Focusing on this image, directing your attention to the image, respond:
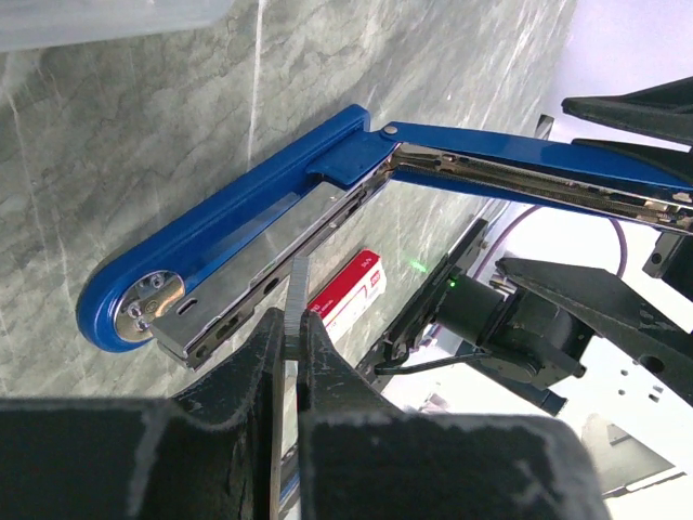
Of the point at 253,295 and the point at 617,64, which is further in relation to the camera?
the point at 617,64

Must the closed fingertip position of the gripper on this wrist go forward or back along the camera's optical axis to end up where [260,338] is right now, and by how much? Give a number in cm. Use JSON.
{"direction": "back", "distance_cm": 3.7}

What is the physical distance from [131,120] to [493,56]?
294 mm

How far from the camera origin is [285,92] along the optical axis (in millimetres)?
178

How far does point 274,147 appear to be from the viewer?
0.188 m

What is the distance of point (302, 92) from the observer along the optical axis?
0.611 ft

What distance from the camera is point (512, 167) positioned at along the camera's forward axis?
0.676ft

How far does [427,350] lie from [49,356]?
0.514 meters

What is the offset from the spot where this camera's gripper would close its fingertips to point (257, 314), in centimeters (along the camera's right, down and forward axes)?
(-2.9, 0.9, 8.6)

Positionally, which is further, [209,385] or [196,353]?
[196,353]

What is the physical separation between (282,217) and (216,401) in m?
0.112

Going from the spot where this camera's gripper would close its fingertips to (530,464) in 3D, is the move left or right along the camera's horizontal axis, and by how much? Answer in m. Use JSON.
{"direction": "right", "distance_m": 0.029}

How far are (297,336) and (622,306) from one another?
18.4cm

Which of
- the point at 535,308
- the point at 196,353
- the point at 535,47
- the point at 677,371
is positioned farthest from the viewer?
the point at 535,308

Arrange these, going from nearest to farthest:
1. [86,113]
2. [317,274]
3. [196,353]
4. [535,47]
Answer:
[86,113] < [196,353] < [317,274] < [535,47]

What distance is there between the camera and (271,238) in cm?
17.1

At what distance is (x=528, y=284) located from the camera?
0.238 metres

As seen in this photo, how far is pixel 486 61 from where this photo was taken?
338 millimetres

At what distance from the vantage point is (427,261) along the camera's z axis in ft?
1.497

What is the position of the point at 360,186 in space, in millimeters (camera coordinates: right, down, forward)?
(5, -31, 199)

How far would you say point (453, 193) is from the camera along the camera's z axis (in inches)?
16.59

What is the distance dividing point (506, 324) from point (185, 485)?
0.460m

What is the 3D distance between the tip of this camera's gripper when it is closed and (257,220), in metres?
0.049

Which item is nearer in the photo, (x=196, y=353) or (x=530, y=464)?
(x=530, y=464)

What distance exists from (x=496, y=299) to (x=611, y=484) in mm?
441

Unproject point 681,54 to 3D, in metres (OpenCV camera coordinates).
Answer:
(0.337, -0.207, 0.493)

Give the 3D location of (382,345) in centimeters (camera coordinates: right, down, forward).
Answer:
(3.4, 8.3, 45.7)
